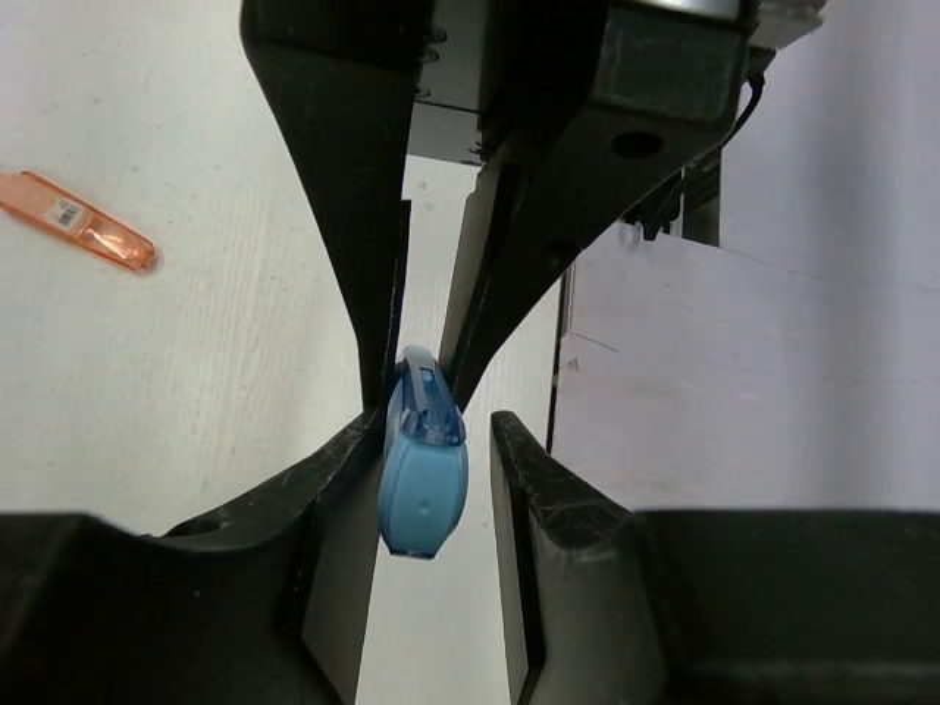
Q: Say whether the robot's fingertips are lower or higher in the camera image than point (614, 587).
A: higher
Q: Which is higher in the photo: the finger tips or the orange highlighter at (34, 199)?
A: the orange highlighter at (34, 199)
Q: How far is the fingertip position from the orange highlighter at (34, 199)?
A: about 0.312 meters
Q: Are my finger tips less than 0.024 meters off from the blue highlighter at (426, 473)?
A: nope
